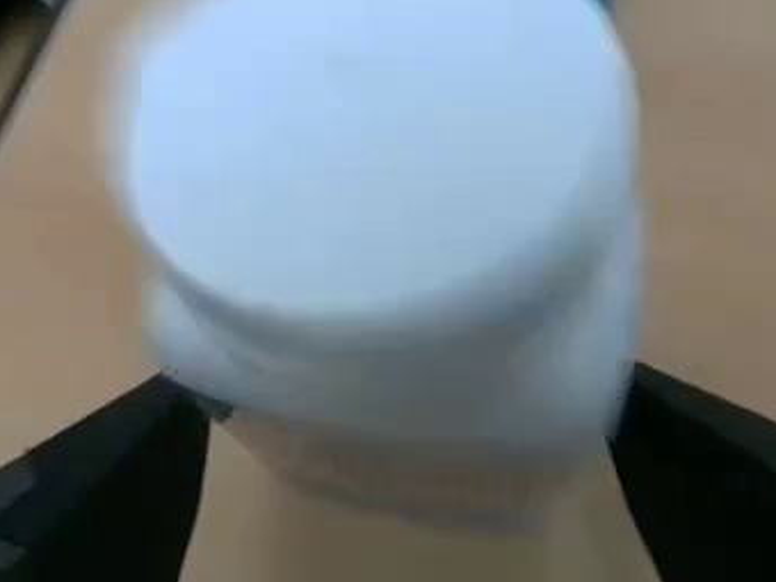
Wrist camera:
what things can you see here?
a white bottle with a lid, black gripper fingers, a tan surface
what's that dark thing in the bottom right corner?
it looks like one of the gripper's black fingers.
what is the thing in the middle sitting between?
the two black gripper fingers
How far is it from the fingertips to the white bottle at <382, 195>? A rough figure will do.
6 cm away.
